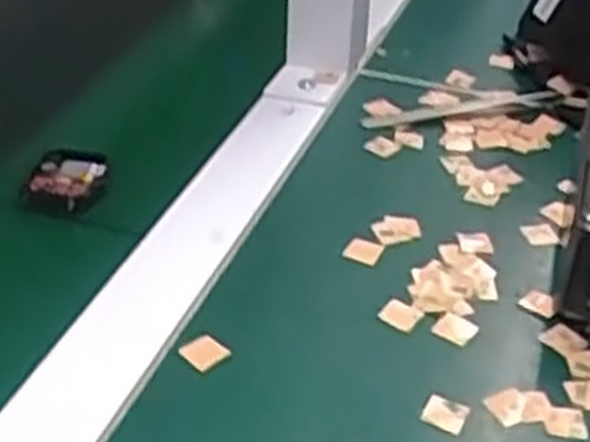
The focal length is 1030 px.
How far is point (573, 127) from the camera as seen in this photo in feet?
1.91

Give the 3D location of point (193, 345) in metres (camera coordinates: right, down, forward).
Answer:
(-0.041, 0.050, 0.410)

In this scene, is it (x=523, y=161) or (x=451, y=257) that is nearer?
(x=451, y=257)

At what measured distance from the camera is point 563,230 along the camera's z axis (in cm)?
49.4

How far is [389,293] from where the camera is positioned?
0.45 m

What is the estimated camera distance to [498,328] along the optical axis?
0.43 meters

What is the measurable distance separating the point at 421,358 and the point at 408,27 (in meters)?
0.32

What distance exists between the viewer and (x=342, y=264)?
46.3 centimetres

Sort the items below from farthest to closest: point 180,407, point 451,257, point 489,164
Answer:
point 489,164
point 451,257
point 180,407

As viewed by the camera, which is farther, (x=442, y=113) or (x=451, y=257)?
(x=442, y=113)

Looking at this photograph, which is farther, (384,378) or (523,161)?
(523,161)

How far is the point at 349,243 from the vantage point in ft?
1.55

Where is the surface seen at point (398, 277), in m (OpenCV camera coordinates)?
(0.046, 0.025, 0.461)

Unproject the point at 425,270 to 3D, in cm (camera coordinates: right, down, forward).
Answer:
(5.8, 2.2, 46.0)

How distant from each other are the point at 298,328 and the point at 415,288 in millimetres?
57

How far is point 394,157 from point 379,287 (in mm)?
119

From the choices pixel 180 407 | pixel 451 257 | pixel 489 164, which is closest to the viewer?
pixel 180 407

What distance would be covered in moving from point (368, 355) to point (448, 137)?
0.19 meters

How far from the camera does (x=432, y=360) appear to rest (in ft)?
1.36

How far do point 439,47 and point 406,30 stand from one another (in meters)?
0.03

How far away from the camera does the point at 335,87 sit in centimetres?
60.8

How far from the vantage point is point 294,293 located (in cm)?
44.9

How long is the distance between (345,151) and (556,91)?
0.456 feet
